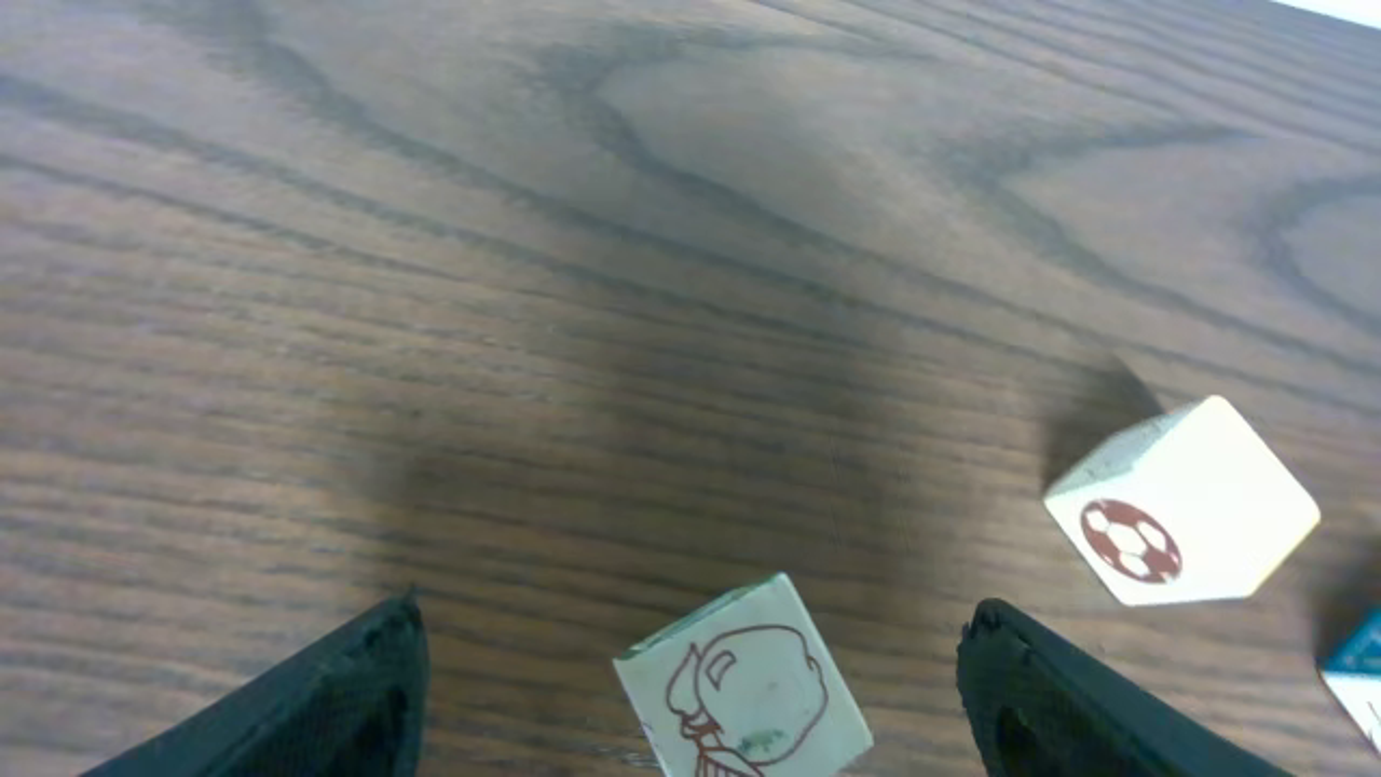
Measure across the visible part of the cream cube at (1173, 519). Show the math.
True span ≈ 4.3 cm
Opposite edges: (1102, 581), (1263, 444)
Span in the image = √((1263 - 1102)² + (581 - 444)²) = 211 px
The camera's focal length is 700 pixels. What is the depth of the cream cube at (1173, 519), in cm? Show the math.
Distance = focal length × true span / span in the image = 700 × 4.3 / 211 = 14.3 cm
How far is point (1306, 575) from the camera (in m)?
0.17
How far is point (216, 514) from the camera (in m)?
0.13
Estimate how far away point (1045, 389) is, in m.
0.17
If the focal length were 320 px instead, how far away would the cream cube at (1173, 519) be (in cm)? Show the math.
Distance = focal length × true span / span in the image = 320 × 4.3 / 211 = 6.5 cm
